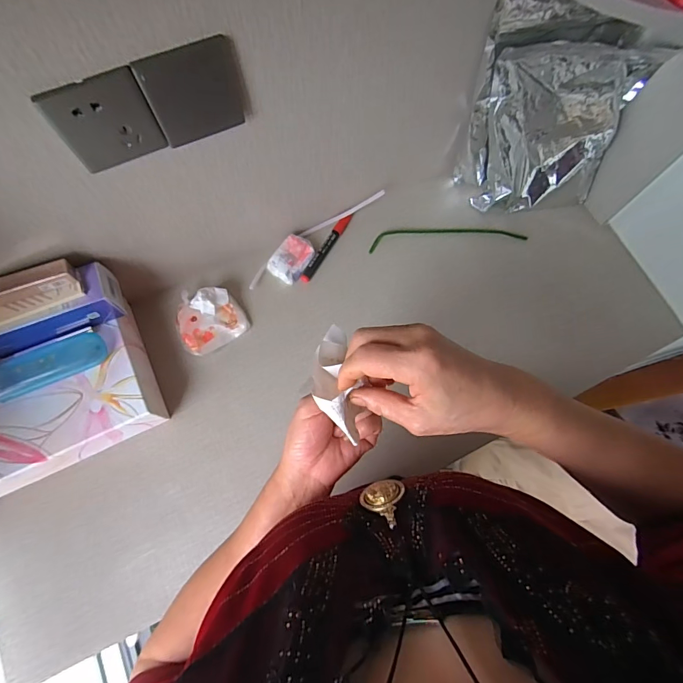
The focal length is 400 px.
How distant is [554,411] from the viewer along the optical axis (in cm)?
28.5

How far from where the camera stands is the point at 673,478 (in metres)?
0.29

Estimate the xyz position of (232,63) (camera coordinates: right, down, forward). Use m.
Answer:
(-0.103, -0.261, 0.374)

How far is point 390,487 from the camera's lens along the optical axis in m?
0.31

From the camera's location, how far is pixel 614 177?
612 millimetres

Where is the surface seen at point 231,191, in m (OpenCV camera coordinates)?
(-0.146, -0.198, 0.528)

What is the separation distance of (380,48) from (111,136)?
29.8 centimetres

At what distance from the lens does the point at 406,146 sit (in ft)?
2.00

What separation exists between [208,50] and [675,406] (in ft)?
4.00

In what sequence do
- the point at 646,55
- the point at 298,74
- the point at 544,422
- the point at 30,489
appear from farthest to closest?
the point at 30,489 → the point at 646,55 → the point at 298,74 → the point at 544,422

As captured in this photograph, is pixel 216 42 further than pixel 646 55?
No

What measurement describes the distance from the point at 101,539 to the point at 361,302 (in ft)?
1.65

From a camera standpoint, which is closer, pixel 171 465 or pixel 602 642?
pixel 602 642

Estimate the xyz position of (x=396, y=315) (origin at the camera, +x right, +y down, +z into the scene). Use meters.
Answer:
(0.090, -0.043, 0.654)

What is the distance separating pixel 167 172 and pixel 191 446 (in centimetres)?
36.9

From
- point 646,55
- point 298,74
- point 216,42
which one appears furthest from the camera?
point 646,55

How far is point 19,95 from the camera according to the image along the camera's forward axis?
0.32m

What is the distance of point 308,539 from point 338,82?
1.519 ft

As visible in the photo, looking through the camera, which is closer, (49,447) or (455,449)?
(49,447)

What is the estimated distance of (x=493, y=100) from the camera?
543 millimetres

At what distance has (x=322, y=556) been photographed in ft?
0.86

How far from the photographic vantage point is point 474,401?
0.27 meters

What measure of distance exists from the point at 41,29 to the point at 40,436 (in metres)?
0.44
